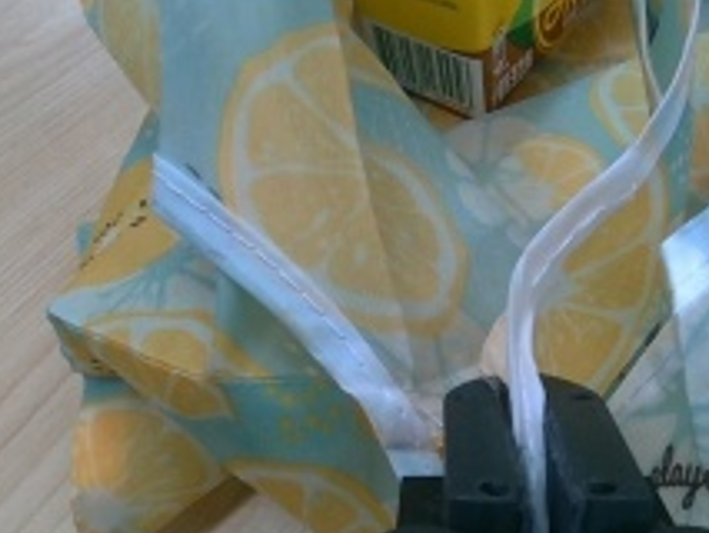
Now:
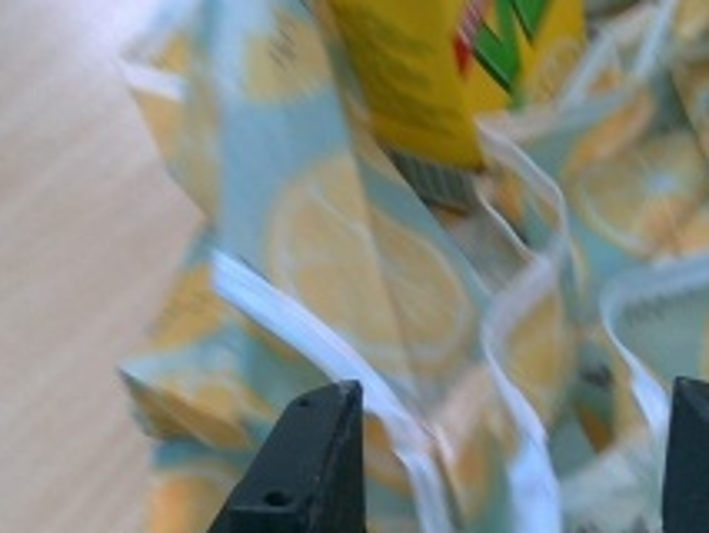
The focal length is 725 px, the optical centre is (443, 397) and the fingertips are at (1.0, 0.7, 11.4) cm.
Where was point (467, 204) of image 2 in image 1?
[465, 102]
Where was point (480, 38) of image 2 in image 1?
out of view
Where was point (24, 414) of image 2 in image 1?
out of view
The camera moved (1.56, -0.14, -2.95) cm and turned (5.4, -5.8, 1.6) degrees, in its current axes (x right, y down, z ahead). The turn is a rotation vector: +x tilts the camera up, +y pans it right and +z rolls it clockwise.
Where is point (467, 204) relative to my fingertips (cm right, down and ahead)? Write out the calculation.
Match in image 1: (465, 102)
Lens distortion: small
Corrected for the turn = (465, 102) rotated by (-5.4, 5.8, -1.6) degrees = (530, 176)
Shift in x = 530 - 467 = 63 px
Pixels from centre = 530 - 443 = 87 px
Depth = (focal length × move right - pixels from centre × move ahead) / shift = (725 × 1.56 - 87 × (-2.95)) / 63 = (1131 - (-256.65)) / 63 = 1387.65 / 63 = 22.0 cm
Right of the camera = (x - centre x) × depth / focal length = (467 - 443) × 22.0 / 725 = 0.7 cm
Down from the camera = (y - centre y) × depth / focal length = (204 - 397) × 22.0 / 725 = -5.9 cm
Offset = (right, down, depth) - fingertips = (0.7, -5.9, 22.0) - (1.0, 0.7, 11.4) = (-0.3, -6.6, 10.6) cm
Between the fingers? no
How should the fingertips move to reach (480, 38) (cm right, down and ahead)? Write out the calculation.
Match in image 1: out of view, so can't triangulate
Depth ≈ 19.4 cm
Right of the camera = (x - centre x) × depth / focal length = (480 - 443) × 19.4 / 725 = 1.0 cm
Down from the camera = (y - centre y) × depth / focal length = (38 - 397) × 19.4 / 725 = -9.6 cm
Offset = (right, down, depth) - fingertips = (1.0, -9.6, 19.4) - (1.0, 0.7, 11.4) = (0.0, -10.3, 8.0) cm
Between the fingers? no
